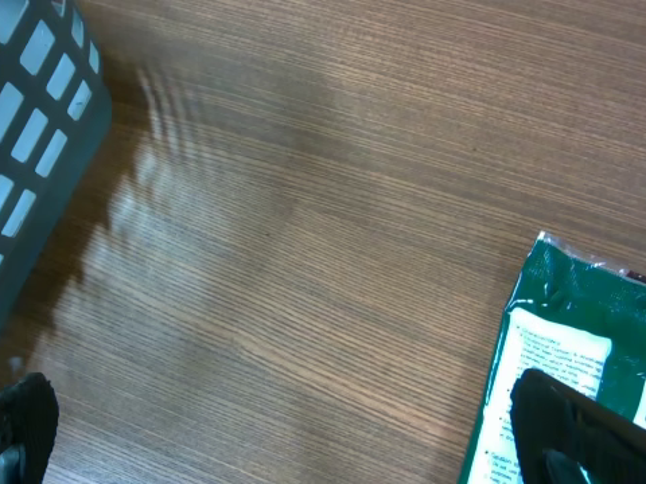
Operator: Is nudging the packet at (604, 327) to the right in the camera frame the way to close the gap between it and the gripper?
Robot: No.
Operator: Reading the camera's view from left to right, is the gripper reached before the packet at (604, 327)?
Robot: Yes.
